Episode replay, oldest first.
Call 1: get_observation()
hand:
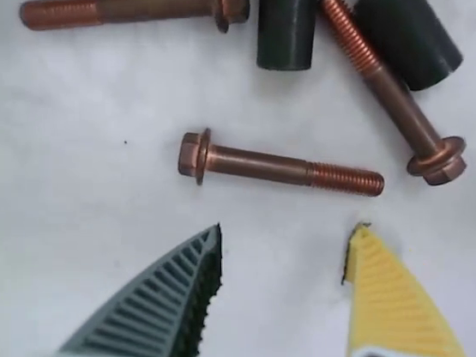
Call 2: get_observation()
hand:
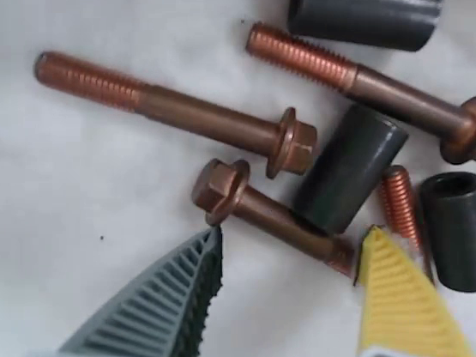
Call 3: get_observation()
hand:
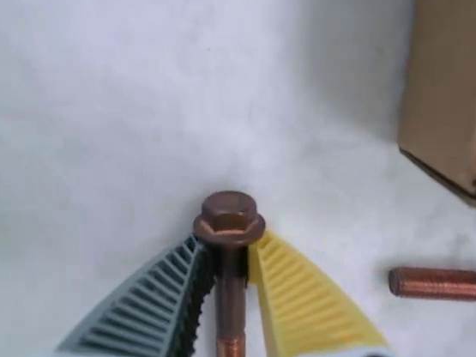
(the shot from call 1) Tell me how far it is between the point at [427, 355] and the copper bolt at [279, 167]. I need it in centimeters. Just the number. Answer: 7.5
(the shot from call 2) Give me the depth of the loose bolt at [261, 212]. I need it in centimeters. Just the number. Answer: 12.7
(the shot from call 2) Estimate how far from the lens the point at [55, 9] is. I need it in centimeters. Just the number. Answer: 11.4
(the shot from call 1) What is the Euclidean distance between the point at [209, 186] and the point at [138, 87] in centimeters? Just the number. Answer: 4.5
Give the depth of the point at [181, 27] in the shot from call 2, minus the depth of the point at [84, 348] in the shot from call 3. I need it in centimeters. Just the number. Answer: 3.6
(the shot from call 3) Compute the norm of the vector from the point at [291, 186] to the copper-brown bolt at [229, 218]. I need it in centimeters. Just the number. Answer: 2.4
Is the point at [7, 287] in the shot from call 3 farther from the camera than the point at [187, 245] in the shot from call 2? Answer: Yes
